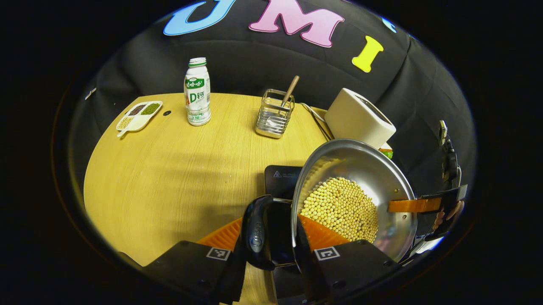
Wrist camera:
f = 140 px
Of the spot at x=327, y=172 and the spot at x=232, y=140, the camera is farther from the spot at x=232, y=140.
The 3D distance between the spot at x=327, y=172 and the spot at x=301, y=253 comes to 18.4 cm.
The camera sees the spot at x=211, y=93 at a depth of 44.4 cm.
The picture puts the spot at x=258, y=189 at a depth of 24.6 cm.
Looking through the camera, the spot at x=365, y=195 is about 23.2 cm away.
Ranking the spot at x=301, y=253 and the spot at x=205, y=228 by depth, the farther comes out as the spot at x=205, y=228.
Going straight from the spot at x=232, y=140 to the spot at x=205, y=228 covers 22.5 cm.
